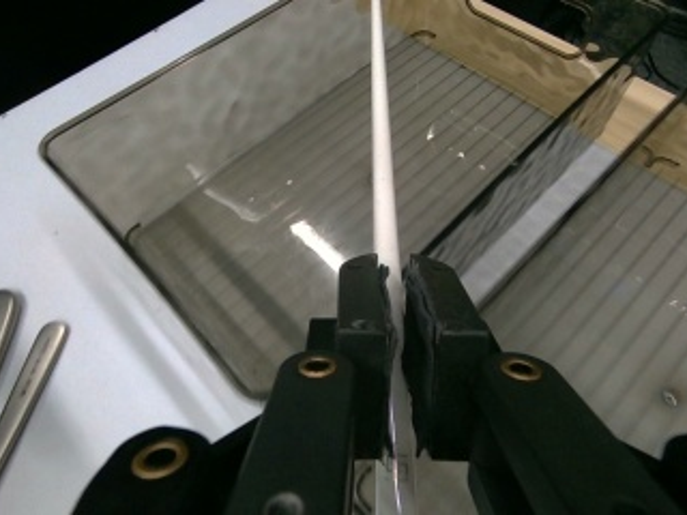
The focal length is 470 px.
[request] Checking: how far is point x=342, y=123 from my camera right now? Roughly is fine.
[reply] The camera is 297 mm from point x=342, y=123.
[request] the depth at point x=426, y=185? Roughly is fine.
[reply] 269 mm from the camera.
[request] Distance of point x=243, y=95 from the lens? Roughly is fine.
[reply] About 263 mm from the camera.
